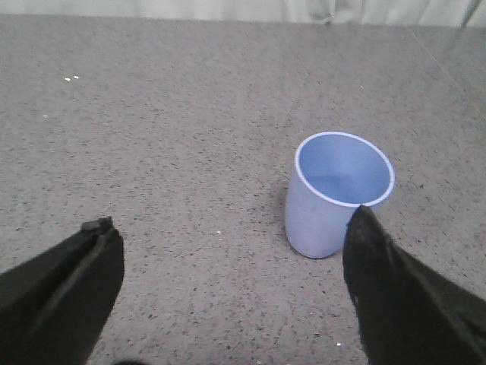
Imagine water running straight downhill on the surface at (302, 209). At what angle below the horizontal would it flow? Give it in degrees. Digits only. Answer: 84
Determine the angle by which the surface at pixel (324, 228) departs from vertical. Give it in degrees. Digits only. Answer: 9
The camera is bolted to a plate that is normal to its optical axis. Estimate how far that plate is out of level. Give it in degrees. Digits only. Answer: 40
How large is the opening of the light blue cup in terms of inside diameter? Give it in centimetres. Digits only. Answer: 8
